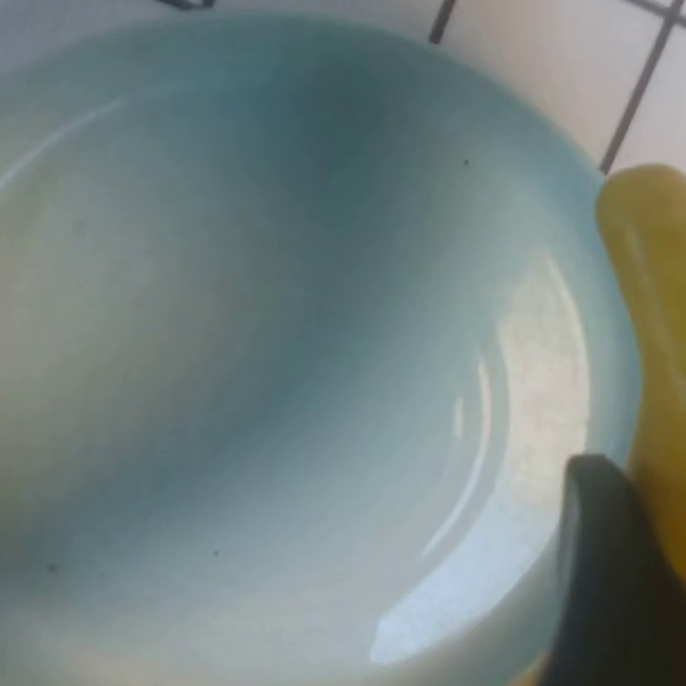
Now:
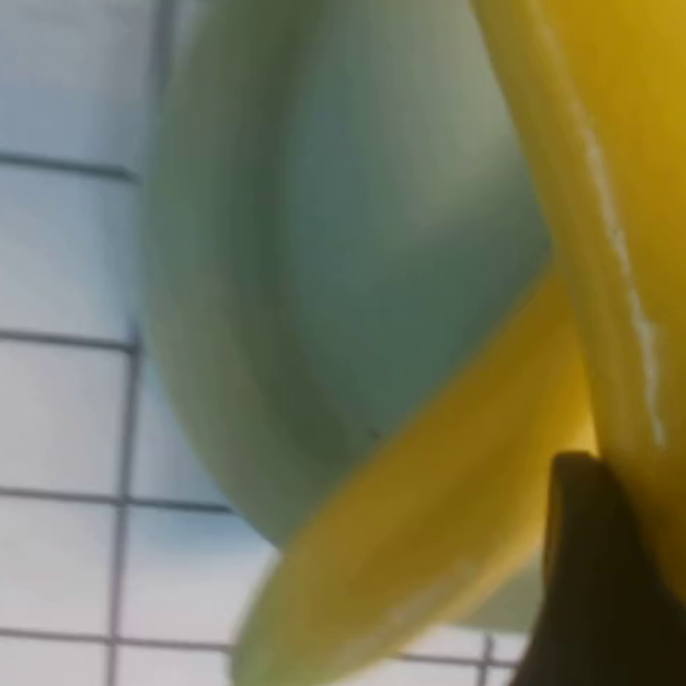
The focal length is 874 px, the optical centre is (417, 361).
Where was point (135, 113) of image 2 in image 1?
out of view
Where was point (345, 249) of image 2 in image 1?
[73, 372]
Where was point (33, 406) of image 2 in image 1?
out of view
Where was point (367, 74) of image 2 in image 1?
[124, 219]
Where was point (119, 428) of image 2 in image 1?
out of view
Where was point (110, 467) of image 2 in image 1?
out of view
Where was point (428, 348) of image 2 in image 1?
[140, 480]
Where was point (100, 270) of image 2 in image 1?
out of view
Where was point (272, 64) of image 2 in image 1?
[28, 189]
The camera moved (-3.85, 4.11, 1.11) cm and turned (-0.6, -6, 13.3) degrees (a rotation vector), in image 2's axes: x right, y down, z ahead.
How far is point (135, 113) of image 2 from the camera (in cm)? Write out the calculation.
Same point in image 1: out of view, so can't triangulate
Depth ≈ 18.7 cm
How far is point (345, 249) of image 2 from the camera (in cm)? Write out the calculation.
Same point in image 1: (73, 372)
Lens distortion: small
Corrected for the turn = (73, 372) rotated by (0.6, 6, -13.3) degrees = (184, 428)
Shift in y = 428 − 249 = 179 px
Pixels from centre = 428 − 361 = 67 px
Depth = (focal length × move down − pixels from centre × move ahead) / shift = (874 × 4.11 − 67 × 1.11) / 179 = (3592.14 − 74.37) / 179 = 3517.77 / 179 = 19.7 cm
